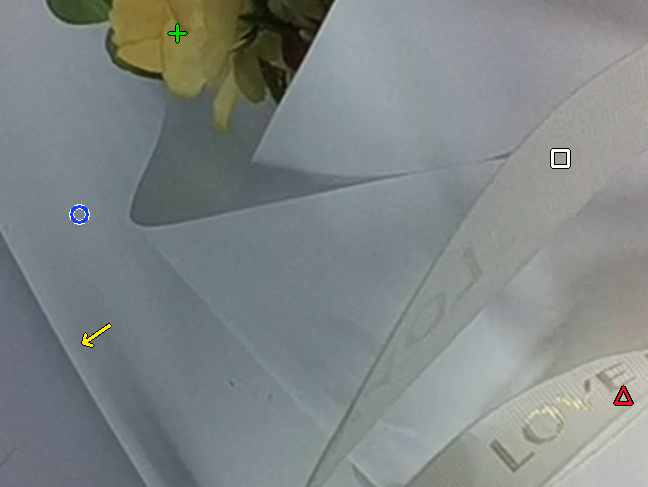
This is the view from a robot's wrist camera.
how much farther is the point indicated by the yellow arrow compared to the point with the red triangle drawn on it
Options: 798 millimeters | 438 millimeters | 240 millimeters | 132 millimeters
438 millimeters
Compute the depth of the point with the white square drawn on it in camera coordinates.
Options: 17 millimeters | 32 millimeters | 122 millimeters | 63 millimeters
122 millimeters
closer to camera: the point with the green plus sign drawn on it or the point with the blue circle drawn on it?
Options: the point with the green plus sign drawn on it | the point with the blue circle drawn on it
the point with the green plus sign drawn on it
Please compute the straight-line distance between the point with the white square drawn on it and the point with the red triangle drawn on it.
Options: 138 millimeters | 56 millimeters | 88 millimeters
56 millimeters
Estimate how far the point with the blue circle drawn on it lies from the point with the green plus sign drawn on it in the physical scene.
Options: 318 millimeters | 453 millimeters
318 millimeters
